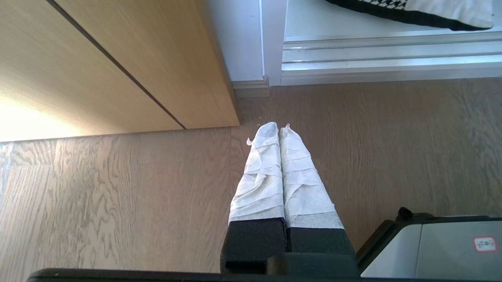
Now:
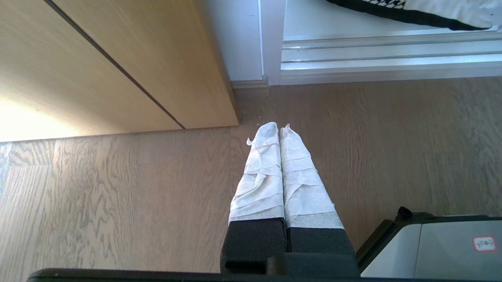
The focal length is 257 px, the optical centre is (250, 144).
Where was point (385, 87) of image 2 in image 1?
[386, 87]
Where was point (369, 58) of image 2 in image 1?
[370, 58]
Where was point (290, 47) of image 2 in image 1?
[290, 48]
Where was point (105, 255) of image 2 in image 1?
[106, 255]
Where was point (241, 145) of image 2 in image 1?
[242, 145]
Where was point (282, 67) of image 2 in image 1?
[283, 68]
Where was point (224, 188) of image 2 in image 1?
[225, 188]
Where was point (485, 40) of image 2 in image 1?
[486, 41]
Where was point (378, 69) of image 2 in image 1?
[379, 70]
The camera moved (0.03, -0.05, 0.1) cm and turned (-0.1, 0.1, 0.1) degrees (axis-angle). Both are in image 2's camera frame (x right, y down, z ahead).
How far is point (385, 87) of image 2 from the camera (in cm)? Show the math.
Match in image 1: (386, 87)
Lens distortion: small
Without the rotation = (386, 87) rotated by (0.1, -0.1, -0.1) degrees = (385, 86)
Shift in y = 86 - 87 = -1 px, too small to triangulate
Depth ≈ 77.4 cm
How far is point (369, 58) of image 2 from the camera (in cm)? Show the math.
Match in image 1: (370, 58)
Lens distortion: small
Without the rotation = (370, 58) rotated by (0.1, -0.1, -0.1) degrees = (369, 57)
Shift in y = 57 - 58 = -1 px, too small to triangulate
Depth ≈ 71.7 cm
